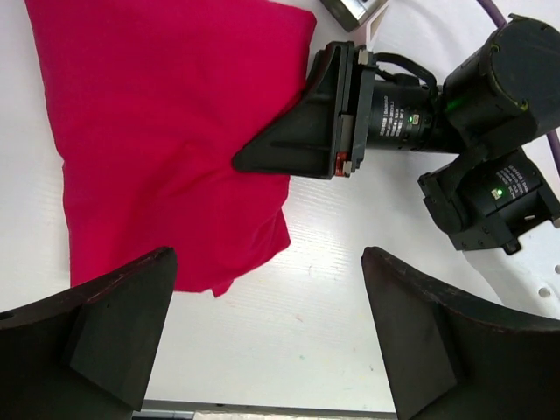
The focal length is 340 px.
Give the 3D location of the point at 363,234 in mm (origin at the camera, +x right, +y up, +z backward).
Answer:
(90, -22, -381)

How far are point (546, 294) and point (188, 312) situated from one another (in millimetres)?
313

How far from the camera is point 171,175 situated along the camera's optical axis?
0.926ft

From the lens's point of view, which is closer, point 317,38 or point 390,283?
point 390,283

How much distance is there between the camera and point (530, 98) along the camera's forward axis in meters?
0.201

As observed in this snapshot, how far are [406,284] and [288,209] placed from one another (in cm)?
24.9

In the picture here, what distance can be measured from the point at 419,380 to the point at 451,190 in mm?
203

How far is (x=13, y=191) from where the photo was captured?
0.272m

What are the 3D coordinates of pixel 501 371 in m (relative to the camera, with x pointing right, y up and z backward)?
(0.037, -0.027, -0.057)

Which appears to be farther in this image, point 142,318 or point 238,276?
point 238,276

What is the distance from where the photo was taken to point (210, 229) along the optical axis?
0.300 meters

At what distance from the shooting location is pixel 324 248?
0.371m

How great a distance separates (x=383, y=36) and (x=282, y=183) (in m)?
0.169

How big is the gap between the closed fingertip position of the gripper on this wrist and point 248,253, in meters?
0.178

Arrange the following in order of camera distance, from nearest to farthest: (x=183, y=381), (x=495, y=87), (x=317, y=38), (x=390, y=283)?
(x=390, y=283) < (x=495, y=87) < (x=317, y=38) < (x=183, y=381)

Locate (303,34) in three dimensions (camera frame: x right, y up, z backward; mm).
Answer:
(17, 144, -272)

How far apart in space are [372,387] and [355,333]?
3.87 inches

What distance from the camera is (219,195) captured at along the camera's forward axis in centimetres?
29.4

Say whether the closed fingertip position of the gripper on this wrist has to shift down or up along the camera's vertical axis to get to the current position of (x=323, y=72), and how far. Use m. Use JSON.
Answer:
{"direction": "up", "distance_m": 0.121}

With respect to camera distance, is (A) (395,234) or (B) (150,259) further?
(A) (395,234)

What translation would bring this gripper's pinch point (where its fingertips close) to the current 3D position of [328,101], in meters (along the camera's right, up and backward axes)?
(0.041, 0.103, -0.111)

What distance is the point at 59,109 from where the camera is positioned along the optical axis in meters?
0.254

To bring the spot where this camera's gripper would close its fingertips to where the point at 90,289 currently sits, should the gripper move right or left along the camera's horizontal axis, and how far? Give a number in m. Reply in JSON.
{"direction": "left", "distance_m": 0.048}

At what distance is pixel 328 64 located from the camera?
0.250 m

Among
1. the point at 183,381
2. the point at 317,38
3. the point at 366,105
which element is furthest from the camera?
the point at 183,381

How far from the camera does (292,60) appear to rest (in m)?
0.270

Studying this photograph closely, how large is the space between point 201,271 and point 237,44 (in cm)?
19.3
